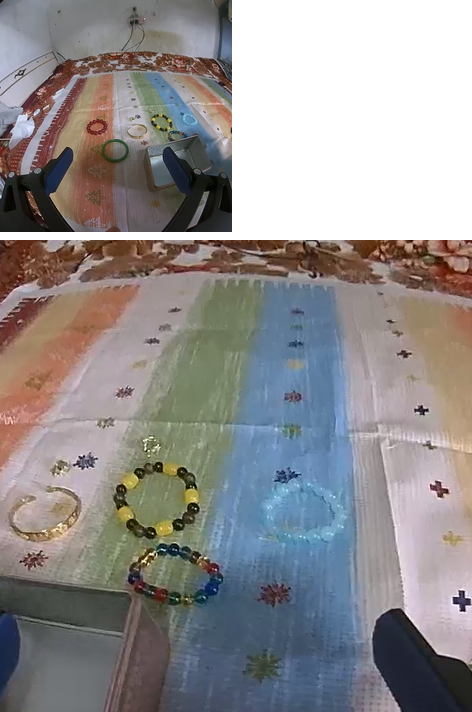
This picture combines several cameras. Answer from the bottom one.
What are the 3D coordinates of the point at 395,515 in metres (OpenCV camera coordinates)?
(0.131, 0.031, 0.338)

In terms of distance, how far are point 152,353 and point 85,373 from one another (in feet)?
0.304

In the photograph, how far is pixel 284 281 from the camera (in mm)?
718

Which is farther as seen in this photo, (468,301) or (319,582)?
(468,301)

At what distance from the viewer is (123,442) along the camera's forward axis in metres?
0.423

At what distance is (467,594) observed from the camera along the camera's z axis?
28.0 centimetres

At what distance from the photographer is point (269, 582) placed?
0.302m

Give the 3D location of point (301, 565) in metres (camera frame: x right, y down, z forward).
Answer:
(0.048, 0.065, 0.311)

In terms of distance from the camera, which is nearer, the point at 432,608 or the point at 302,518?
the point at 432,608

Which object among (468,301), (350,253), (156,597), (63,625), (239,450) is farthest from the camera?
(350,253)

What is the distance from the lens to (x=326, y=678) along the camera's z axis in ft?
0.777

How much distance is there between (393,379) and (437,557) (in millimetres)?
251

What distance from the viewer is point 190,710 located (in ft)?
0.759

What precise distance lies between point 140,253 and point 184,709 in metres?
0.929

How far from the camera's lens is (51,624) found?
0.265m

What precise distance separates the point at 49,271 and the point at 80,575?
836 mm

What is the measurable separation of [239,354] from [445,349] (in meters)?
0.289

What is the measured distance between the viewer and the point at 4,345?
62.5 centimetres

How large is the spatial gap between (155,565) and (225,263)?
68.6 cm

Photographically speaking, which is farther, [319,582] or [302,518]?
[302,518]

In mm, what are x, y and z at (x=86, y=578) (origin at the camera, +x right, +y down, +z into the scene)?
(-114, 77, 310)

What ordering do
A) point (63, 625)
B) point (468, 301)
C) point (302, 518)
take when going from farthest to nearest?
point (468, 301) → point (302, 518) → point (63, 625)

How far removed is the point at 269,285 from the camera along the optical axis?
0.706 metres
